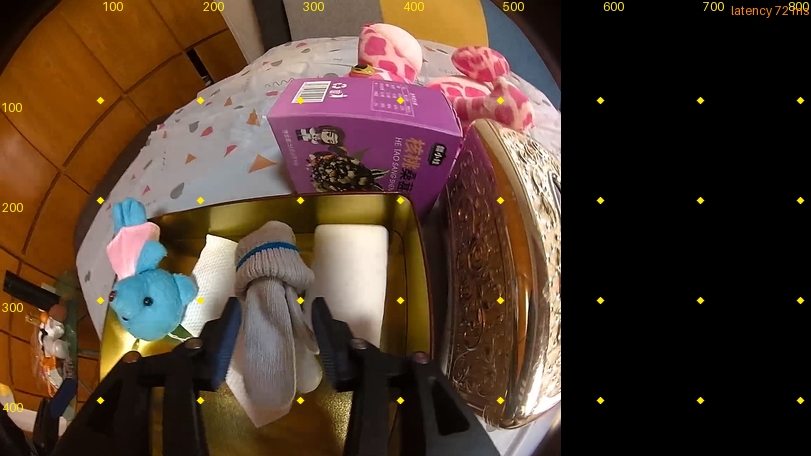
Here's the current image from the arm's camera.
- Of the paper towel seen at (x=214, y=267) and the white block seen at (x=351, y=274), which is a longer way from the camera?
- the paper towel
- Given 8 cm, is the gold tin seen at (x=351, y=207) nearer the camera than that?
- no
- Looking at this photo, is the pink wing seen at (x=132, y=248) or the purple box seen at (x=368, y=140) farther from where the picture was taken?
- the pink wing
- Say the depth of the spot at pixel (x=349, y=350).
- 7.4 cm
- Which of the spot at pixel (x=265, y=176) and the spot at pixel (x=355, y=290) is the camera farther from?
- the spot at pixel (x=265, y=176)
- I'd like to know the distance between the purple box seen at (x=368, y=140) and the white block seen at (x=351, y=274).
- 8.9 cm
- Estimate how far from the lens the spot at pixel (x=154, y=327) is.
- 16.3 cm
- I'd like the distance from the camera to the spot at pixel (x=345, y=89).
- 10.8 cm
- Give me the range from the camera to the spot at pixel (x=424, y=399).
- 4.2 cm
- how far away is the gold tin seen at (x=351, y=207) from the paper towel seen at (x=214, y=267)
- 13.2 cm
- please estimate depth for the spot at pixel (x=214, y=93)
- 44.9 cm
